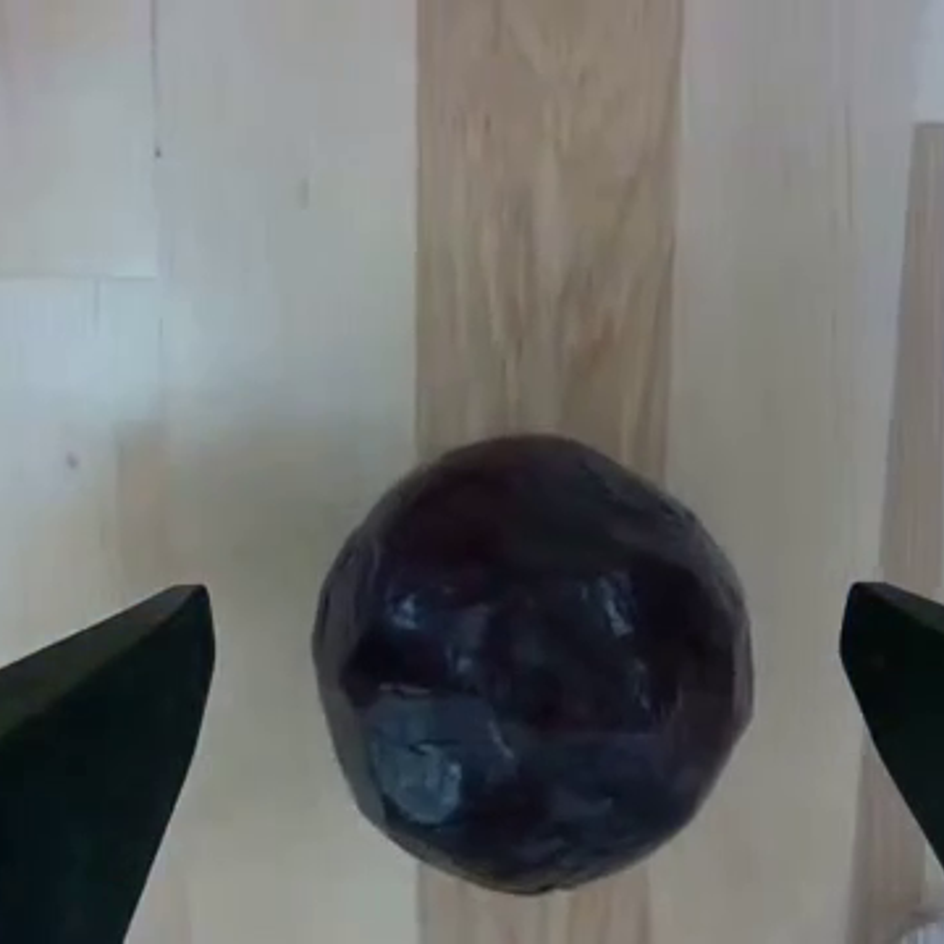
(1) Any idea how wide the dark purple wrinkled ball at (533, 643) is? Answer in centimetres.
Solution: Approximately 5.9 cm
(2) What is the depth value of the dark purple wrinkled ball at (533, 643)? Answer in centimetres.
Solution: Approximately 10.4 cm
